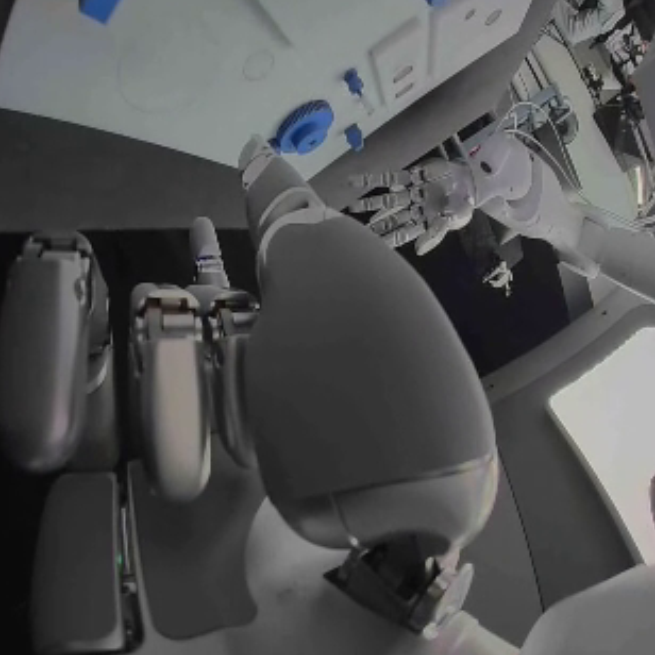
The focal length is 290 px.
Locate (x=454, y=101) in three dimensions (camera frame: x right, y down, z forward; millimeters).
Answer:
(240, -304, 420)

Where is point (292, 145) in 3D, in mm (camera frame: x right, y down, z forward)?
(-31, -141, 252)

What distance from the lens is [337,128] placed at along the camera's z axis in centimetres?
30.1

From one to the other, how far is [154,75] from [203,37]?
1.32 inches

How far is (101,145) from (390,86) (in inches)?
10.72

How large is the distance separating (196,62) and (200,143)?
2.95 inches

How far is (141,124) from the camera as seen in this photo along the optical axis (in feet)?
0.45

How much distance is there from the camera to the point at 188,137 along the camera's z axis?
0.576 feet

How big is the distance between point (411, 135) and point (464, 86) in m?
0.13

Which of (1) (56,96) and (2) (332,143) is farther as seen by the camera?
(2) (332,143)

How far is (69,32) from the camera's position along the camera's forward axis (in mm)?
59

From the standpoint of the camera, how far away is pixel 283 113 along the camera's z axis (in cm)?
21.9

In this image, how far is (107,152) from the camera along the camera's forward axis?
0.470 feet

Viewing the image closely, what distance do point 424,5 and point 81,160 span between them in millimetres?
286

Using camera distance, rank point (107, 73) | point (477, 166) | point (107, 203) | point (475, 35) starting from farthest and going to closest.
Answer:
1. point (477, 166)
2. point (475, 35)
3. point (107, 203)
4. point (107, 73)

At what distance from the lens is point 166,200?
0.25 m

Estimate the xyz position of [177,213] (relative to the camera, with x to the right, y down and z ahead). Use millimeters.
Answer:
(-169, -100, 283)

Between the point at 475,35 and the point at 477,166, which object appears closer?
the point at 475,35

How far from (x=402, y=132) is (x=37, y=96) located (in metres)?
0.50

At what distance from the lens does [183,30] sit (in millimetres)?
98

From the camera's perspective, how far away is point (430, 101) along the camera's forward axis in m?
0.37

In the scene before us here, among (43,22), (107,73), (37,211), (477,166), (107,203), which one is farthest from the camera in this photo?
(477,166)

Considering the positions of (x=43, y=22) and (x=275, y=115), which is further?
(x=275, y=115)
